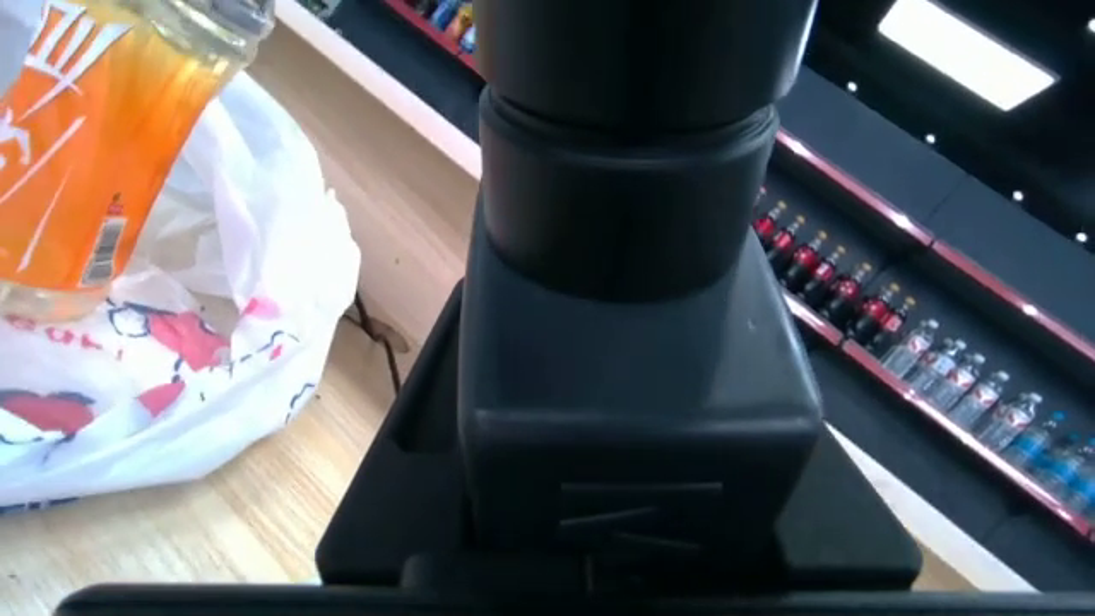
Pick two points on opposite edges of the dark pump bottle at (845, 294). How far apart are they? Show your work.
Real size ≈ 21.1 cm
Edge pixels: (830, 320), (864, 263)
Size in the image = √((864 − 830)² + (320 − 263)²) = 66 px
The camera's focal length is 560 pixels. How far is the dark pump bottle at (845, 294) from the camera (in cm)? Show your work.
Distance = focal length × real size / size in the image = 560 × 21.1 / 66 = 179.0 cm
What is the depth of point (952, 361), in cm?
163.4
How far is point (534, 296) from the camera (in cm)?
6.4
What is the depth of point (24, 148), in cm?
21.3
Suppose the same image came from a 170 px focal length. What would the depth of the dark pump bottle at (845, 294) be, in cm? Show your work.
Distance = focal length × real size / size in the image = 170 × 21.1 / 66 = 54.3 cm
